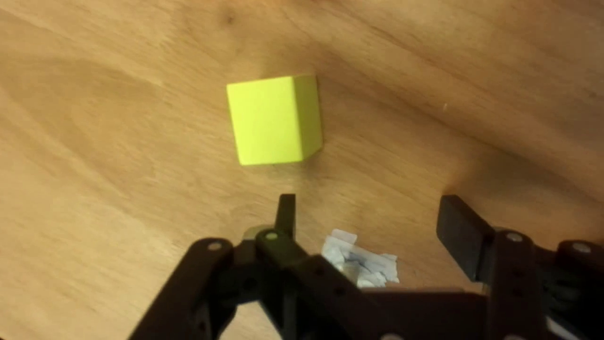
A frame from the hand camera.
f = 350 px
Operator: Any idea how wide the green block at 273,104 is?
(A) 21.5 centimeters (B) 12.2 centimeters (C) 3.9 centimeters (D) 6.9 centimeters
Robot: (C)
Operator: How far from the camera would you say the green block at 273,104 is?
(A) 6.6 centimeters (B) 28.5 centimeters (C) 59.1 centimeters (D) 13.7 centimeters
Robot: (D)
